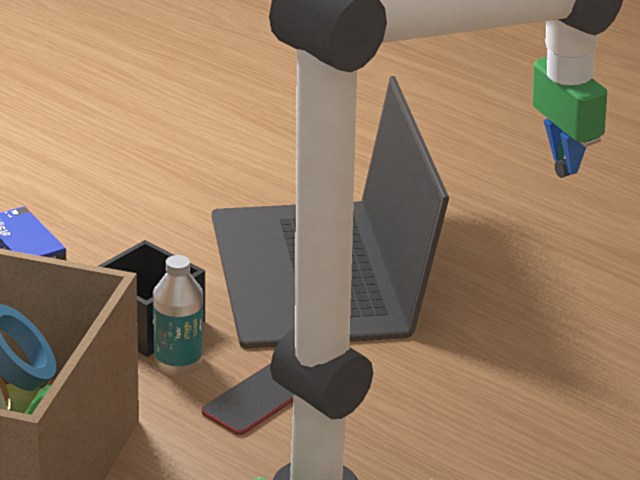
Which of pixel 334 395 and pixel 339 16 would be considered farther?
pixel 334 395

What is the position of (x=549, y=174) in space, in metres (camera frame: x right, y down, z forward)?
(0.363, -0.104, 2.744)

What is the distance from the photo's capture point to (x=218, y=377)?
7.399 ft

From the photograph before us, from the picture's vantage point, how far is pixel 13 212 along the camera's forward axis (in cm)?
245.1

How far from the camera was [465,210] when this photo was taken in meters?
2.64

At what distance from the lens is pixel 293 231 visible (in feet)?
8.35

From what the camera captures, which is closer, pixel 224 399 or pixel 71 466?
pixel 71 466

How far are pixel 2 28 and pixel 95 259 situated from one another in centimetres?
79.3

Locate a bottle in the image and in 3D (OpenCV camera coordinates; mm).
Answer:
[178, 320], at (-180, 102, 2208)

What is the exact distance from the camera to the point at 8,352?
6.394 feet

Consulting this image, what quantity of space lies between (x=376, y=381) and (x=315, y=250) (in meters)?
0.48

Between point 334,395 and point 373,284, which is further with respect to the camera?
point 373,284

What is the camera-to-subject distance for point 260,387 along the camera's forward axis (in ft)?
7.31

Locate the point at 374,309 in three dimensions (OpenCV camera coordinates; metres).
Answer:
(0.075, 0.095, 2.381)

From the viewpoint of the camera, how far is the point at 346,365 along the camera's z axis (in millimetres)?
1896

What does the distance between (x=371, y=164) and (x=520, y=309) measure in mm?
336

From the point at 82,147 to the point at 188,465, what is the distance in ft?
2.65

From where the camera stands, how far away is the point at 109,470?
208.6cm
